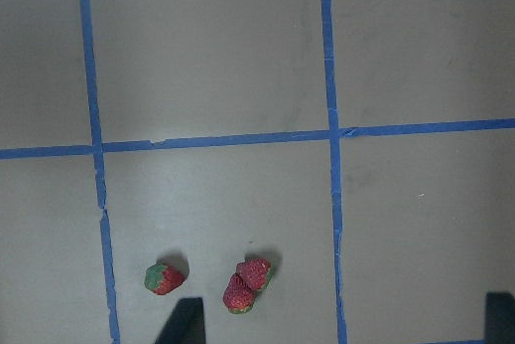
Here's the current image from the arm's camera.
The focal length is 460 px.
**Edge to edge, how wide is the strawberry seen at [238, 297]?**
3 centimetres

